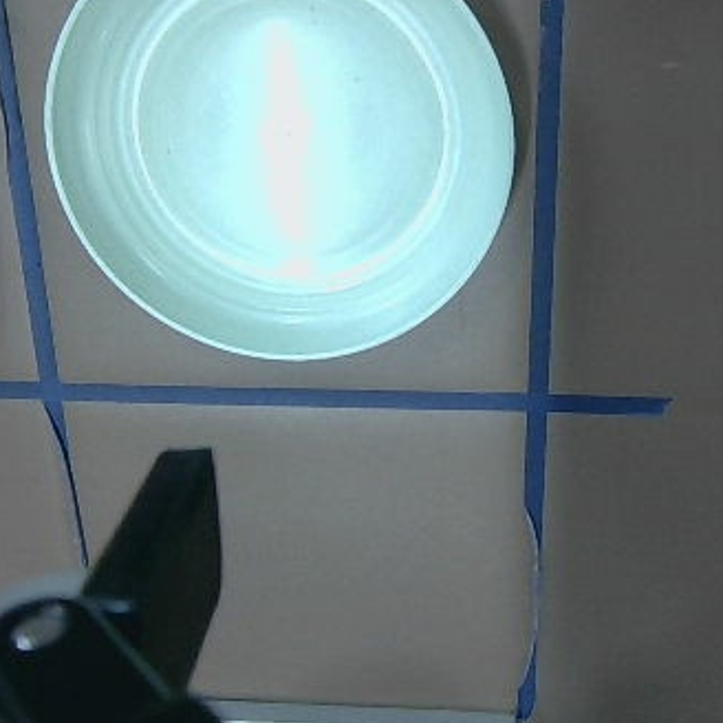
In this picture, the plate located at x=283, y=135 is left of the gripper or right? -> My answer: left.
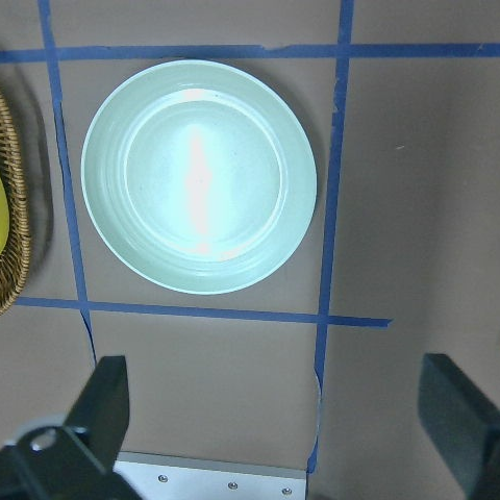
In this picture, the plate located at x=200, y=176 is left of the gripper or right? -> My answer: left.
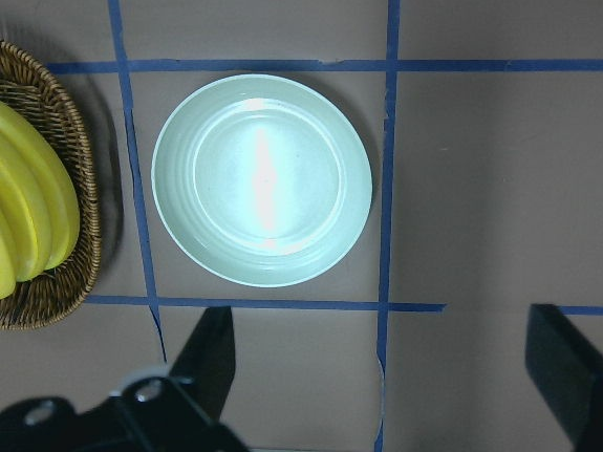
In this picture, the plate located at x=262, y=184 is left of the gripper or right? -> My answer: left.
